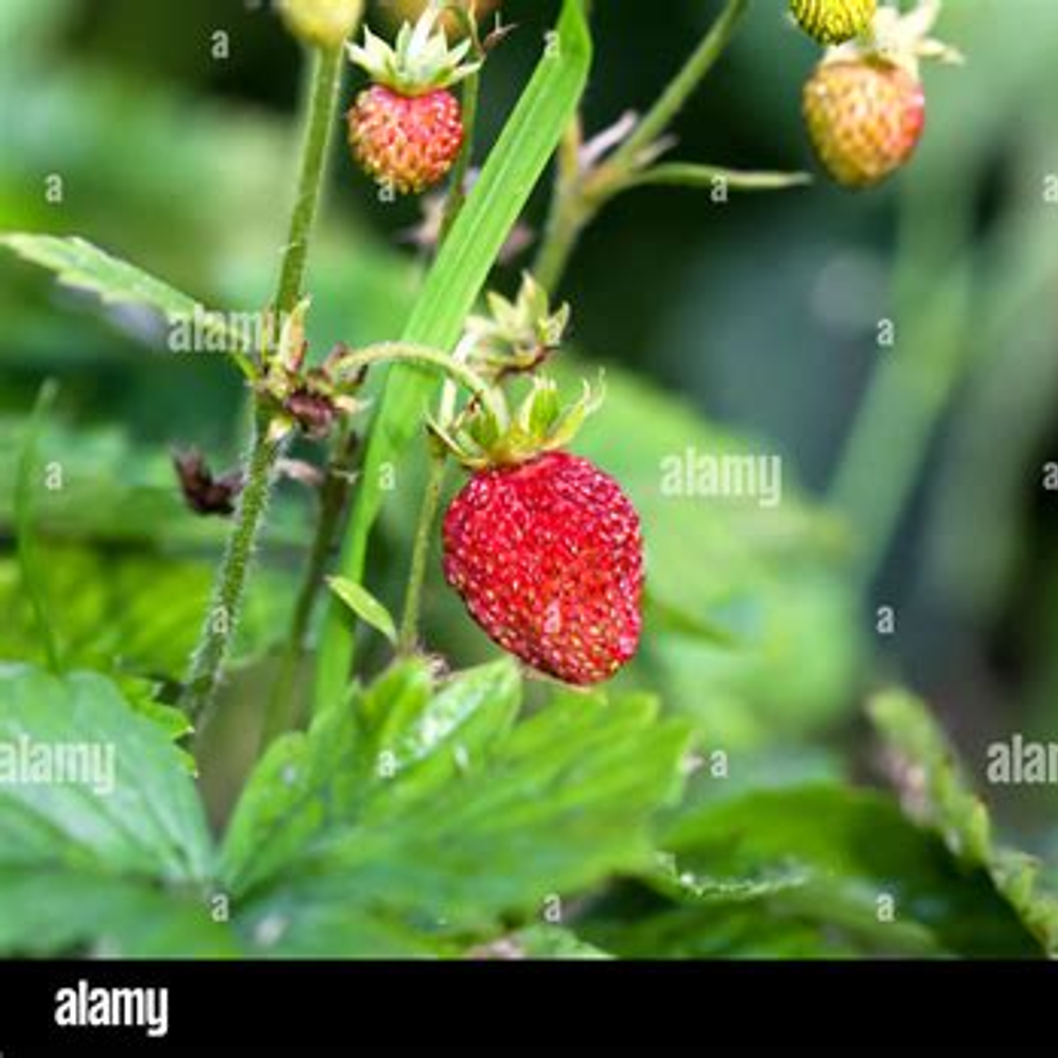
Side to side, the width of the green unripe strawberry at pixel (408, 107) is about 0.7 cm.
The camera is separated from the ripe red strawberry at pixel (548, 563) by 26.1 cm.
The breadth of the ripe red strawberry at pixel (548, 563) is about 1.4 cm.
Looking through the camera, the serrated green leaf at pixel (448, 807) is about 24.3 cm away.
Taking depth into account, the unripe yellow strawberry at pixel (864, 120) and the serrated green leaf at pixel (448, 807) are 7.0 cm apart.
